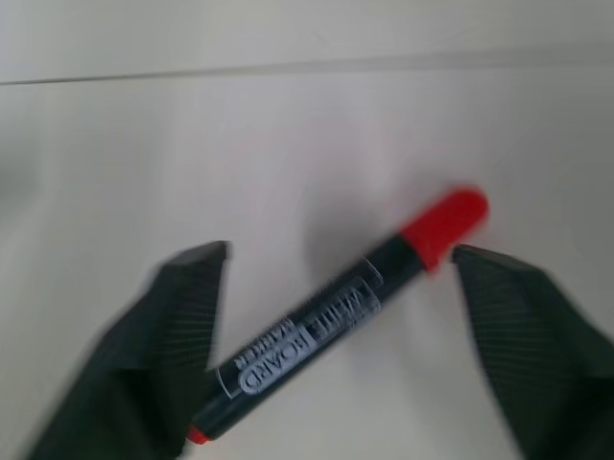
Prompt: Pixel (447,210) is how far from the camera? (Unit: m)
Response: 0.122

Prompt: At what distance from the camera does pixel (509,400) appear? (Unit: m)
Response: 0.074

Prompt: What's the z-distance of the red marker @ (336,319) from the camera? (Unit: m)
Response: 0.114

